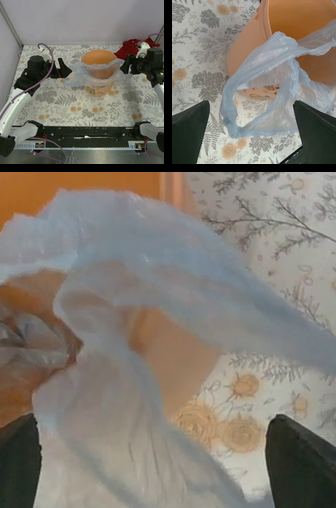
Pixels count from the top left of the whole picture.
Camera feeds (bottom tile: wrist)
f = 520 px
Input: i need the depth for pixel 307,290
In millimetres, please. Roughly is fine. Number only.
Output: 409
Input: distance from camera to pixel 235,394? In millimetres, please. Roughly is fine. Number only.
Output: 412
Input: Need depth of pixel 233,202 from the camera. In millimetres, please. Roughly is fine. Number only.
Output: 434
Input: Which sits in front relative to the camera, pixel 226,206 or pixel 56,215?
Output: pixel 56,215
